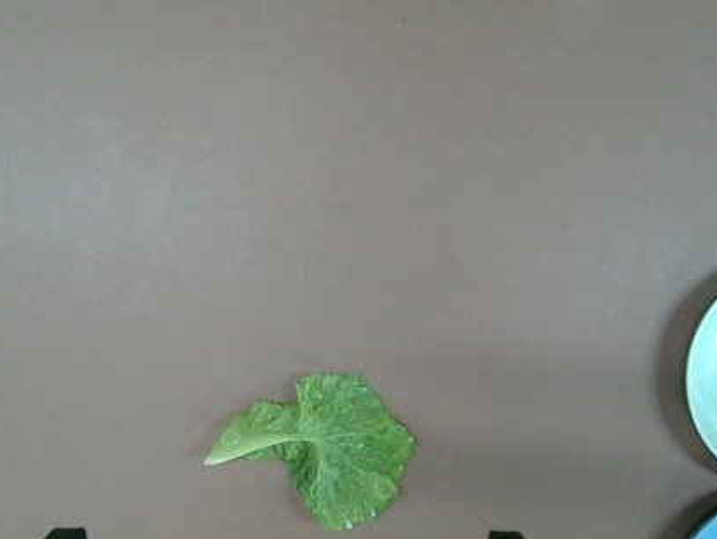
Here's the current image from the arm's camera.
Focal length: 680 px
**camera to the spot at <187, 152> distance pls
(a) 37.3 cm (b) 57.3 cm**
b

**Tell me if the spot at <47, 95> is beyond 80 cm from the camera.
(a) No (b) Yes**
a

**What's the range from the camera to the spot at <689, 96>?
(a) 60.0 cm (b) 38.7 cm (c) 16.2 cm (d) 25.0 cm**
a

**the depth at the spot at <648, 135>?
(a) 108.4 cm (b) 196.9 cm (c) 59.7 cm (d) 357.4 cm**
c

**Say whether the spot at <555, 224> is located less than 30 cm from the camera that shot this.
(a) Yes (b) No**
b

